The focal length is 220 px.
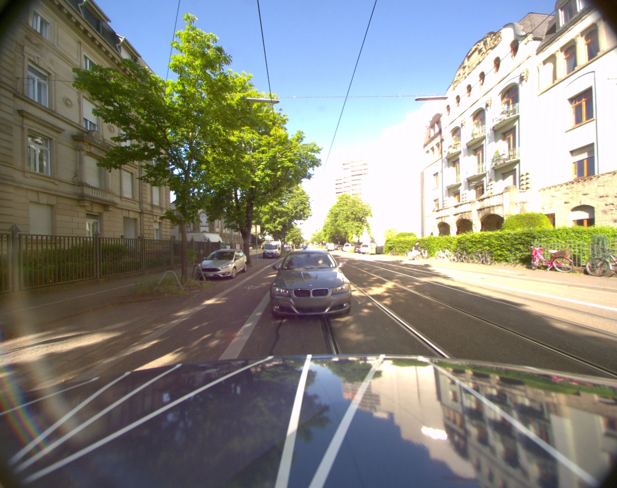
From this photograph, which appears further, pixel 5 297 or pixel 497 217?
pixel 497 217

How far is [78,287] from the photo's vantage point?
26.7 feet

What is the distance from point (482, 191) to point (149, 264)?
2798 cm

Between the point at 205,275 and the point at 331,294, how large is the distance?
316 inches

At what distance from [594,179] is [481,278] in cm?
1094

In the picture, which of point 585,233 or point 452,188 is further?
point 452,188

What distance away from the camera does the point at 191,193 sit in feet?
28.4

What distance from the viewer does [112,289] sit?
334 inches

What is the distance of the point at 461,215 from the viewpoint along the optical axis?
2091cm

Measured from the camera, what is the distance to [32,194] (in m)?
11.6

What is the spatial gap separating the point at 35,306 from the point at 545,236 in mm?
20249

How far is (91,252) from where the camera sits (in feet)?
32.9

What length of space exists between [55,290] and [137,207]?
13899mm

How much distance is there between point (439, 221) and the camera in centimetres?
2456

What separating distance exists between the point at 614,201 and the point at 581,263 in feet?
16.2

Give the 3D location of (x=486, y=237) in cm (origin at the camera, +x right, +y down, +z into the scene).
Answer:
(1110, -53, 1363)

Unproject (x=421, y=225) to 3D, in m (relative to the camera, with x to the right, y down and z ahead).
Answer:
(18.85, -3.56, 36.56)

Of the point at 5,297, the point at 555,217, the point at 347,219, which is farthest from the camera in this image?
the point at 347,219

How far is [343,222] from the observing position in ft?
157

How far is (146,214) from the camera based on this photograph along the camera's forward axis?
19.7 metres

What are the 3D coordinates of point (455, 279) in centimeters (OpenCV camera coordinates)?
(665, 149, 986)

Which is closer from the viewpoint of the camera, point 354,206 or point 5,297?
point 5,297

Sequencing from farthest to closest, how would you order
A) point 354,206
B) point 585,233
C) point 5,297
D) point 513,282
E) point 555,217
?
point 354,206 > point 555,217 > point 585,233 > point 513,282 > point 5,297
